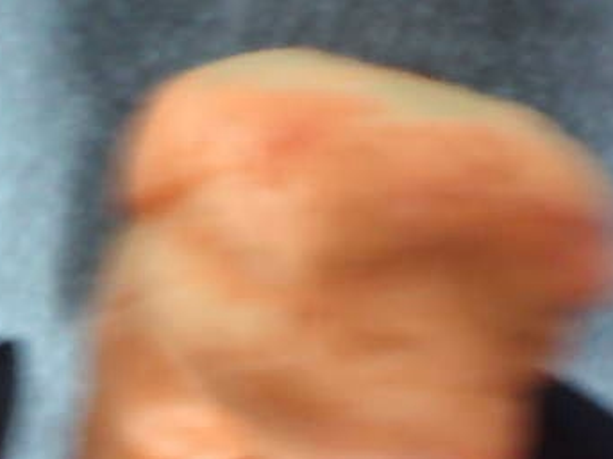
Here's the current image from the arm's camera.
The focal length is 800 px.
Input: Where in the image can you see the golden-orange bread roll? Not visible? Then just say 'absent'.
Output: [347, 333]
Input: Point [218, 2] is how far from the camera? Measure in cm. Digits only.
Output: 11.2
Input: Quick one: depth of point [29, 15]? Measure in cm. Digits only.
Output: 11.5
